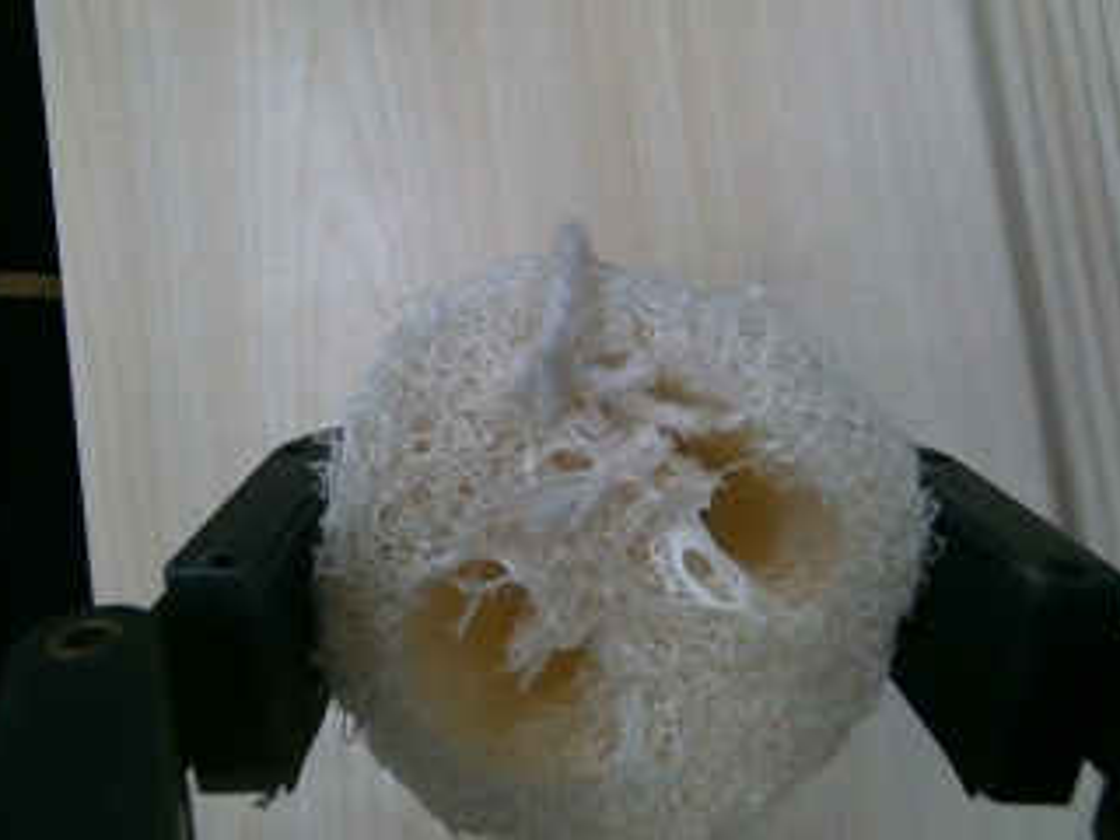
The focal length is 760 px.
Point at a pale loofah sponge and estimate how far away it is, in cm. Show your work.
Location: (628, 509)
Opposite edges: (332, 458), (886, 667)
Span in pixels = √((886 − 332)² + (667 − 458)²) = 592 px
Actual span ≈ 5.0 cm
Distance from the camera = focal length × actual span ÷ span in pixels = 760 × 5.0 ÷ 592 = 6.4 cm
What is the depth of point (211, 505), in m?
0.171
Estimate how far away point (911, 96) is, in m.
0.155
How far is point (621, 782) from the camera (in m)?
0.064
